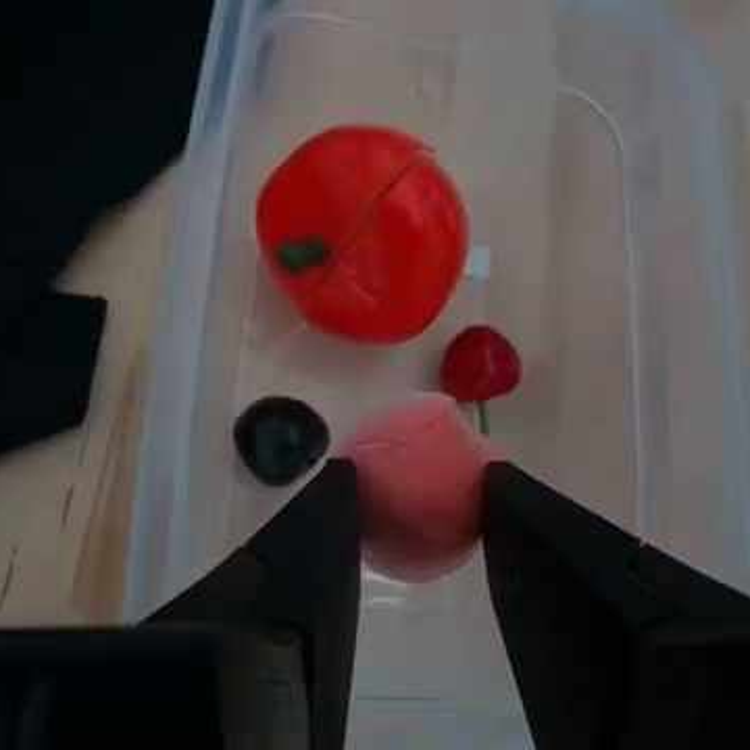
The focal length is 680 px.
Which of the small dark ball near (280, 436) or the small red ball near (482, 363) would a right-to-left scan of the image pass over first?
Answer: the small red ball
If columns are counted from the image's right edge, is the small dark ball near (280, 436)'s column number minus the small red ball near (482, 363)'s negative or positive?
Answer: positive
